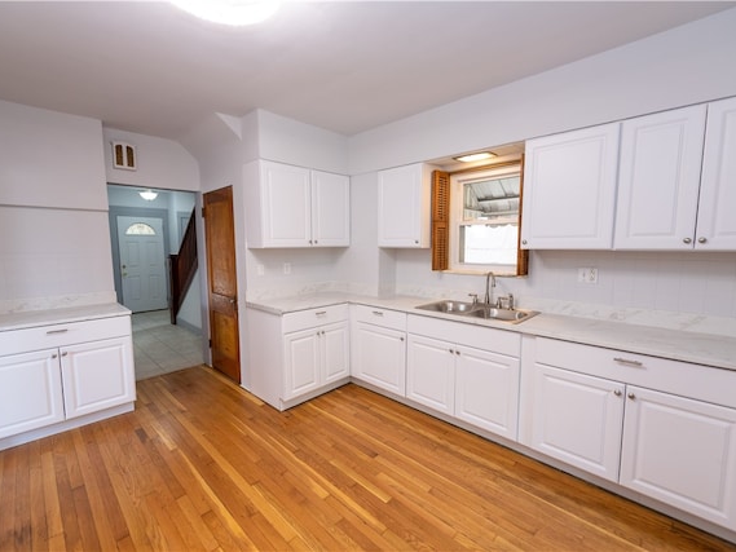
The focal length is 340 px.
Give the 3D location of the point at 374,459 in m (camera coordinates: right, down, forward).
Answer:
(0.04, 1.20, 2.20)

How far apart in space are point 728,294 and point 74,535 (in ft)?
11.9

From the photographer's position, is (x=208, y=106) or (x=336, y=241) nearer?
(x=208, y=106)

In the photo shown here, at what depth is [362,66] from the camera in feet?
6.95

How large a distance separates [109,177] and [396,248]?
2809mm

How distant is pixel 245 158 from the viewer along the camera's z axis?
9.53ft

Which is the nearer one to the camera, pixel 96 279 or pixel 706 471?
pixel 706 471

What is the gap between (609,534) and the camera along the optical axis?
168cm

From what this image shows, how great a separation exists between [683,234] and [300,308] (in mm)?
2484

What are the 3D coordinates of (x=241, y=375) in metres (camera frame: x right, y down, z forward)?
(-1.25, 0.97, 3.25)

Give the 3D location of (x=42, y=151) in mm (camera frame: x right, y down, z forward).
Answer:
(-2611, -993, 2603)

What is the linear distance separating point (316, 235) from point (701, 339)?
9.04 ft

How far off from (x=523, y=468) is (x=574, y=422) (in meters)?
0.45

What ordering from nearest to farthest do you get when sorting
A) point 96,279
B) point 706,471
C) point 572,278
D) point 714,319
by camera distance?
point 706,471, point 714,319, point 572,278, point 96,279

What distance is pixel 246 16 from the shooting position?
1409 millimetres

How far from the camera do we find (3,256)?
8.26ft

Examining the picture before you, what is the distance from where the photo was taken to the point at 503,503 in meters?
1.86

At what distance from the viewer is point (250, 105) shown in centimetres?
265

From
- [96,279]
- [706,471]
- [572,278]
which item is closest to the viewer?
[706,471]

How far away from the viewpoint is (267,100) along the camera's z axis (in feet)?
8.39

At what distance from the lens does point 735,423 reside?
5.09ft

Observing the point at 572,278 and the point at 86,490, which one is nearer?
the point at 86,490

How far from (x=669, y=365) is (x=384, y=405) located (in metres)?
1.93
